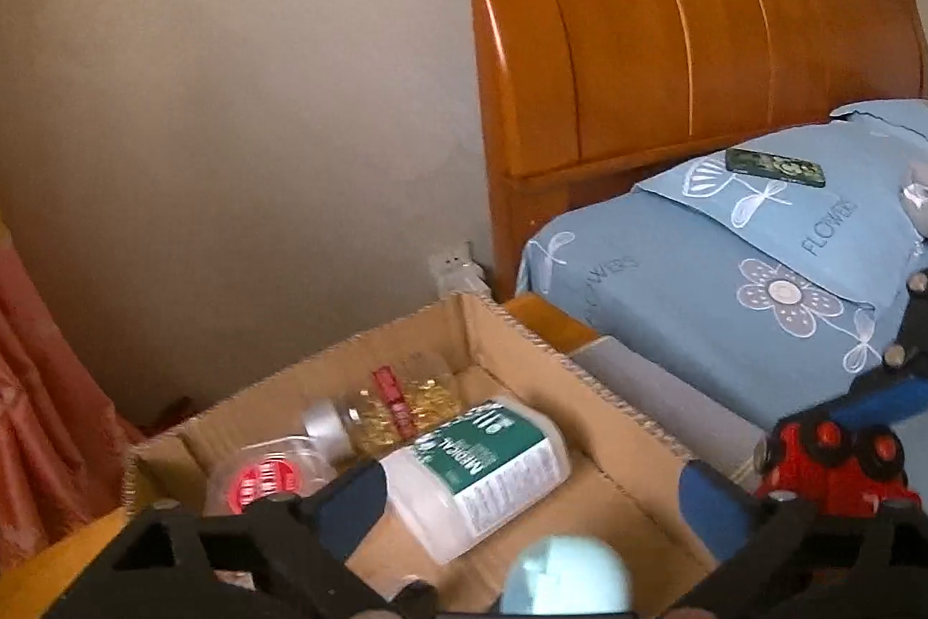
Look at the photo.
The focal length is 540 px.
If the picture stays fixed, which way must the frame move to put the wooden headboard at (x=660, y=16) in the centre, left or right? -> right
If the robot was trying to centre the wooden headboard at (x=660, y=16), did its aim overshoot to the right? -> no
